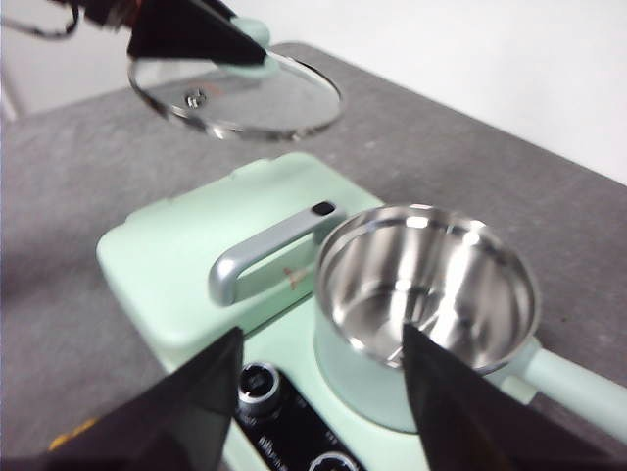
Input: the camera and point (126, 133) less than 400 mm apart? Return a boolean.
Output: false
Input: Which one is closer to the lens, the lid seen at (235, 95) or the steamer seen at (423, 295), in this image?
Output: the lid
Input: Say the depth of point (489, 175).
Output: approx. 644 mm
